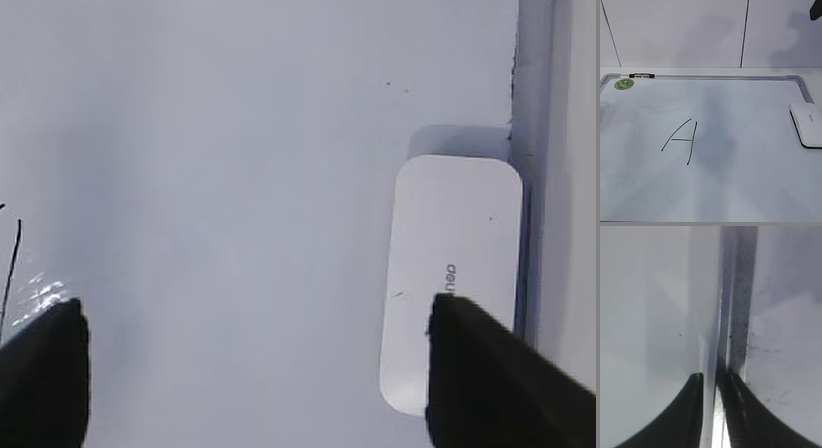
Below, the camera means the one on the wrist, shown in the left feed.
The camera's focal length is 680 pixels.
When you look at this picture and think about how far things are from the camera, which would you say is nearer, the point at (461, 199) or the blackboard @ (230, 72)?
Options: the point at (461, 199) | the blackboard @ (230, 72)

the point at (461, 199)

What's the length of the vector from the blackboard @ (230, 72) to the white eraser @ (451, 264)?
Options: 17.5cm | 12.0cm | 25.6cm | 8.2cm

17.5cm

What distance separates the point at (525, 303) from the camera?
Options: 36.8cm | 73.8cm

36.8cm

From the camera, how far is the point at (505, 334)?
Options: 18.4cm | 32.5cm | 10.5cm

10.5cm

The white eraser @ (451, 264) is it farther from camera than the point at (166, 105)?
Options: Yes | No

No

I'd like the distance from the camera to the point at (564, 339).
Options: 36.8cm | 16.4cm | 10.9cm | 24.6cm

36.8cm

